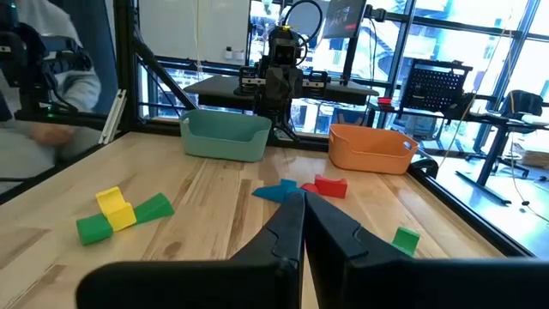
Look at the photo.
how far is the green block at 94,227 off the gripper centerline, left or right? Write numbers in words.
Left by twenty-three centimetres
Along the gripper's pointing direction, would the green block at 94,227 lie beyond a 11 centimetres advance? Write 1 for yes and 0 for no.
1
